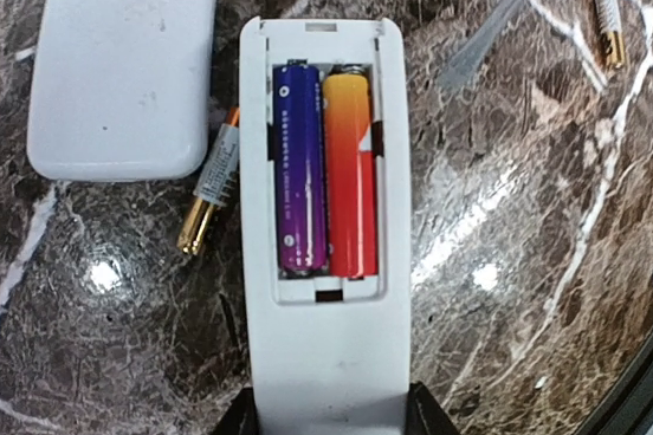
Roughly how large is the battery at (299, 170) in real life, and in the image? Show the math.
Physical span ≈ 4.4 cm
Endpoints: (295, 63), (303, 273)
Apparent span = √((303 - 295)² + (273 - 63)²) = 210 px
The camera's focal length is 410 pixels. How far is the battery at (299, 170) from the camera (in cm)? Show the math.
Distance = focal length · physical span / apparent span = 410 · 4.4 / 210 = 8.6 cm
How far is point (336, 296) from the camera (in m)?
0.084
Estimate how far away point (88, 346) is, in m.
0.108
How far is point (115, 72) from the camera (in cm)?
9.5
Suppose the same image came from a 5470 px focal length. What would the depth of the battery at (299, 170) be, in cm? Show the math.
Distance = focal length · physical span / apparent span = 5470 · 4.4 / 210 = 114.6 cm
